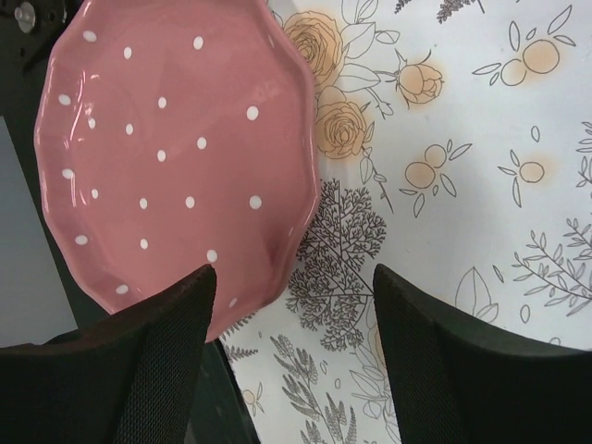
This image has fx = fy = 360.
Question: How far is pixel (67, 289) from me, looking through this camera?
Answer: Roughly 27.2cm from the viewpoint.

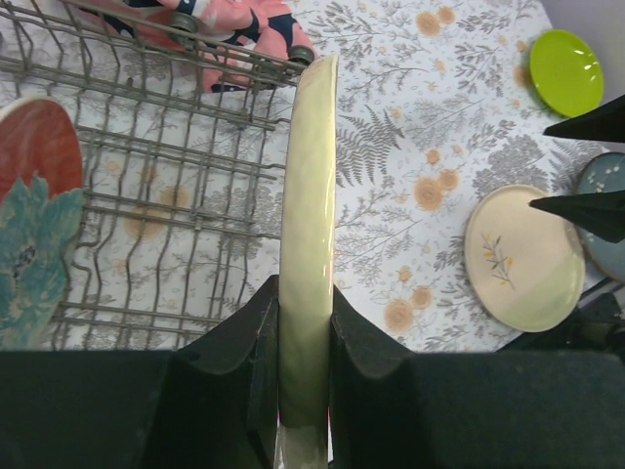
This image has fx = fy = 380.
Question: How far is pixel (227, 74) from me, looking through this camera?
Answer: Roughly 43.8cm from the viewpoint.

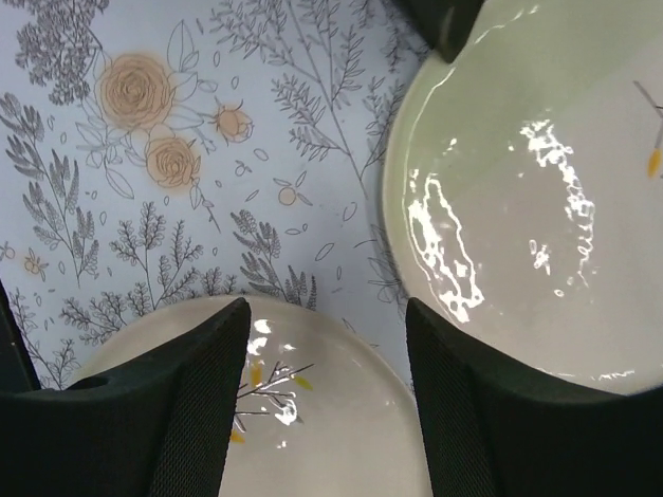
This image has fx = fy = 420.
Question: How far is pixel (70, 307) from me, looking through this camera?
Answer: Roughly 22.8cm from the viewpoint.

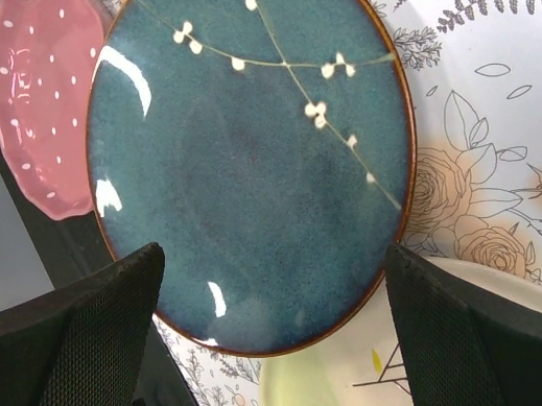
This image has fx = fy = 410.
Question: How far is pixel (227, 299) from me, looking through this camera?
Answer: Roughly 23.7cm from the viewpoint.

